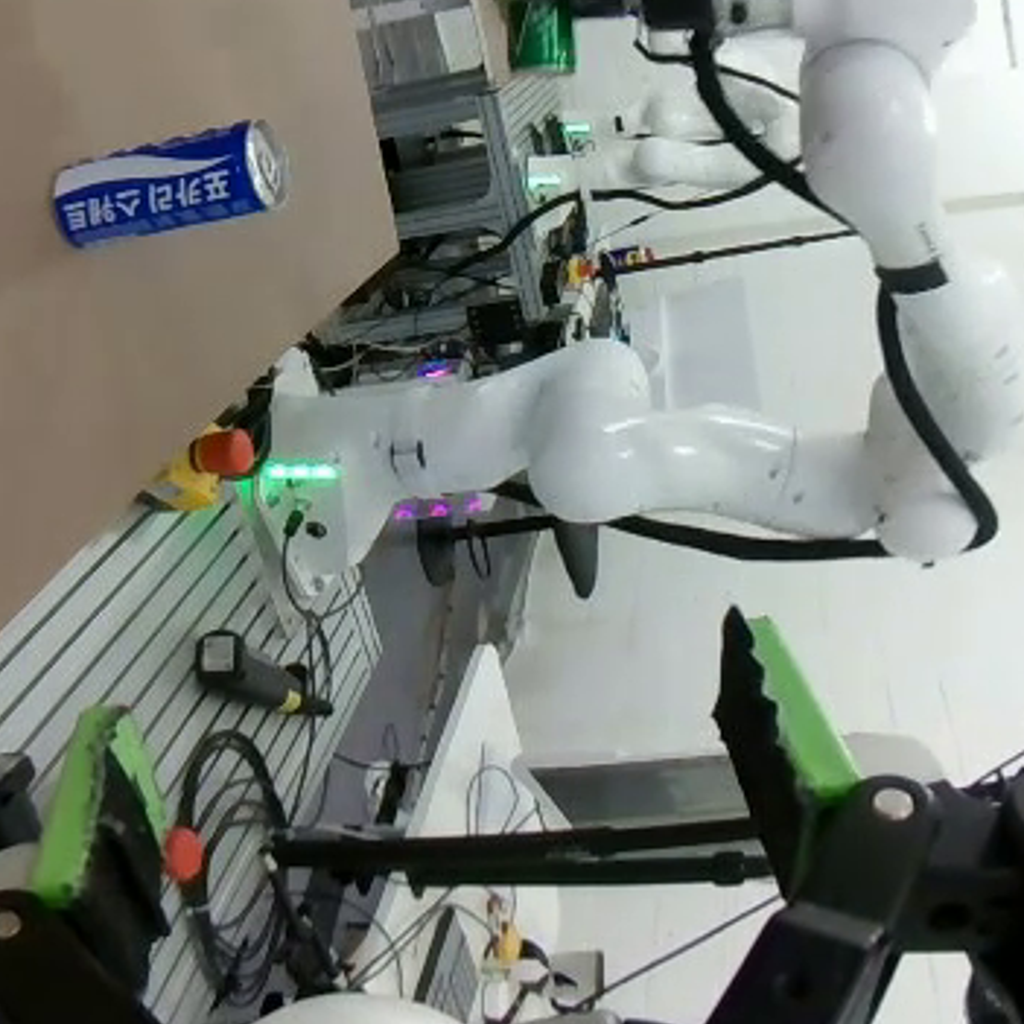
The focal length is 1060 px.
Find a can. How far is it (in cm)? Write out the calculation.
Position in the image: (220, 173)
Endpoints: (162, 143), (178, 226)
Size in the image = √((178 - 162)² + (226 - 143)²) = 85 px
Real size ≈ 4.8 cm
Distance from the camera = focal length · real size / size in the image = 1060 · 4.8 / 85 = 59.9 cm
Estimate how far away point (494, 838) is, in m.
0.745
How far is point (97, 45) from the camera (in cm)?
63.3
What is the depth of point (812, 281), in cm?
406.7
